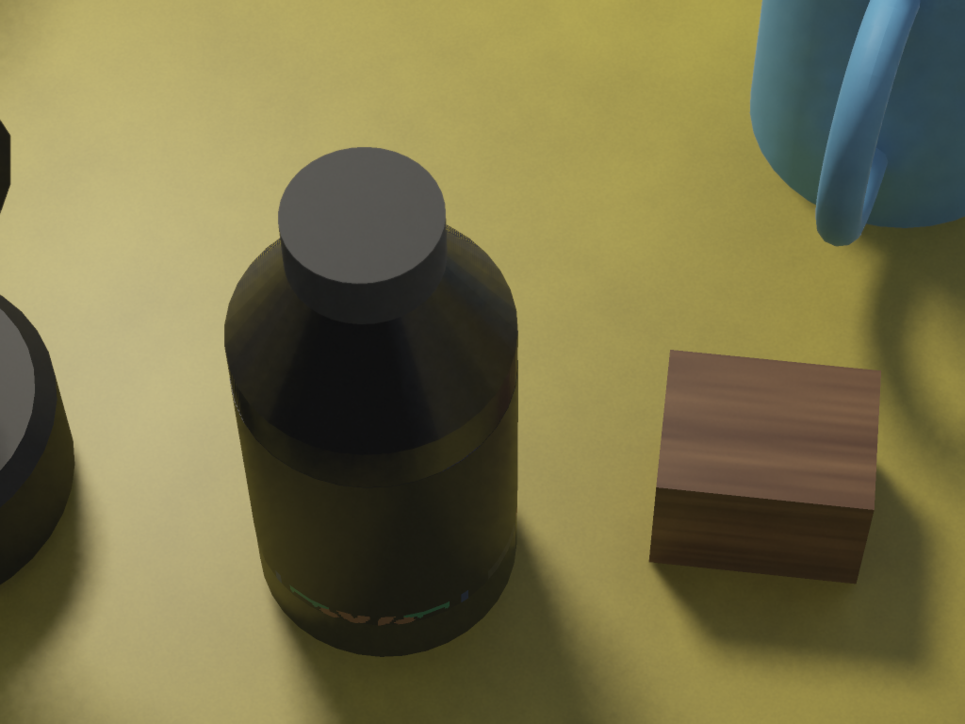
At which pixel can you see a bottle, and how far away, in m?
(377, 409), 0.477 m

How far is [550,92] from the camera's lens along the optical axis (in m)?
0.633

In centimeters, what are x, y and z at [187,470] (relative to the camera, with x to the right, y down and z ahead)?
(-6.5, 2.4, 57.6)

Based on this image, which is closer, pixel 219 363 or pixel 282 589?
pixel 282 589

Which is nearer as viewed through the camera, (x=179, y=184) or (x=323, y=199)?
(x=323, y=199)

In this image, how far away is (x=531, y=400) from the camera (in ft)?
1.921

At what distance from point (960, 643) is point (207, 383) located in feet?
0.579

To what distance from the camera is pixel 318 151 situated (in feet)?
2.047

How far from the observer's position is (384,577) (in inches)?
20.52

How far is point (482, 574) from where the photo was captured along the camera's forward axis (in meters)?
0.539

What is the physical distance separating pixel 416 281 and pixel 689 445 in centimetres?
10.1

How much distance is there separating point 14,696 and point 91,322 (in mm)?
94

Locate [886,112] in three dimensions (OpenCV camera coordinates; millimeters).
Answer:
(89, -55, 576)

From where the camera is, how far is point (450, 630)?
0.549 metres

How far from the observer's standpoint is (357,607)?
20.99 inches

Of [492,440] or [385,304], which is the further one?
[492,440]

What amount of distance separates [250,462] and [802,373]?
0.397 ft

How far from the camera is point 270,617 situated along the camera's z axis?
557 millimetres
